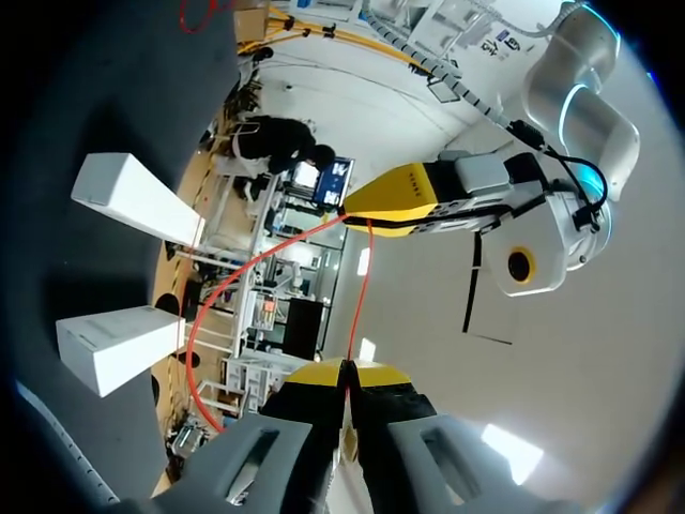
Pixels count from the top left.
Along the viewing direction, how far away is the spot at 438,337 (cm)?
213.9

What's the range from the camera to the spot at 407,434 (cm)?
4.6

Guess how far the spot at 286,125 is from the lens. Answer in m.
1.489

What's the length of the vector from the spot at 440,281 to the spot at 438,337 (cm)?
62.5

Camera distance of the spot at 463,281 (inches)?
78.0

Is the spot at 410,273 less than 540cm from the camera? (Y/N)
Y.

